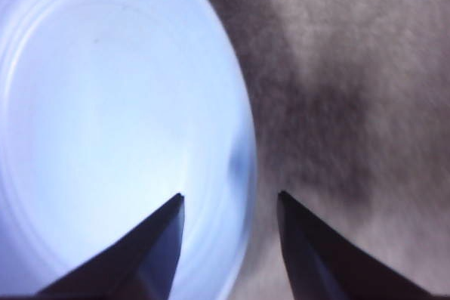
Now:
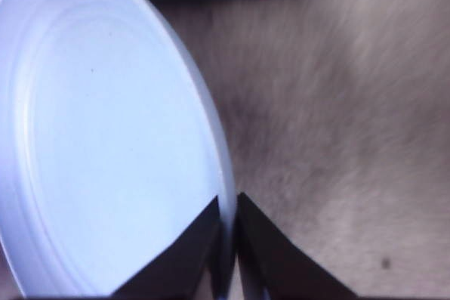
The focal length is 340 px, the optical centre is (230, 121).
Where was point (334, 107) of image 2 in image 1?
[400, 79]
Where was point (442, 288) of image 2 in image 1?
out of view
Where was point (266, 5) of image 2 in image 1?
out of view
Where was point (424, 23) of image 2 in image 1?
out of view
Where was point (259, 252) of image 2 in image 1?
on the gripper
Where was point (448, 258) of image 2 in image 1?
out of view
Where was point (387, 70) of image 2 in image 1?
out of view
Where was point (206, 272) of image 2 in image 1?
on the gripper
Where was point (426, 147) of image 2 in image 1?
out of view
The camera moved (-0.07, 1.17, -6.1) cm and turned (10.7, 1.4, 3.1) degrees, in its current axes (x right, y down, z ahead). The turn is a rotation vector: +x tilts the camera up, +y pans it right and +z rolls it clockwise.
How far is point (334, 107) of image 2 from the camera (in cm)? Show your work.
Match in image 1: (400, 79)
Lens distortion: small
Without the rotation = (400, 79) rotated by (-10.7, -1.4, -3.1) degrees = (388, 134)
Shift in x = 388 − 334 = 54 px
Pixels from centre = 388 − 230 = 158 px
Depth = (focal length × move right − pixels from centre × move ahead) / shift = (340 × (-0.07) − 158 × (-6.1)) / 54 = (-23.8 − (-963.8)) / 54 = 940 / 54 = 17.4 cm
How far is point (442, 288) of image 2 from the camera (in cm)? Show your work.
Match in image 1: out of view, so can't triangulate
Depth ≈ 15.4 cm
